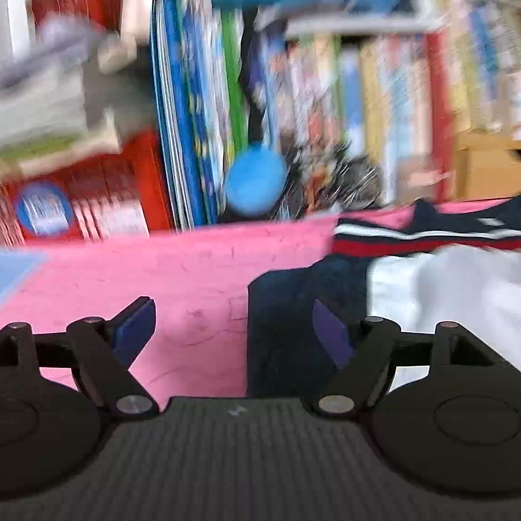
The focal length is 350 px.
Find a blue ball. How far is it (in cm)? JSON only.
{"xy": [254, 185], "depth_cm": 37.3}
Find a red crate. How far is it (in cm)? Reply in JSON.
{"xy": [77, 203], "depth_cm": 40.7}
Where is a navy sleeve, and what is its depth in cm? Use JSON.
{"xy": [284, 328], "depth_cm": 21.0}
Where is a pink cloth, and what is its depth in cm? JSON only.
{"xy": [123, 277], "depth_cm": 33.5}
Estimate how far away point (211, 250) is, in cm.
36.0
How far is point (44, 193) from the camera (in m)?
0.405
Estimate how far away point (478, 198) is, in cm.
37.1
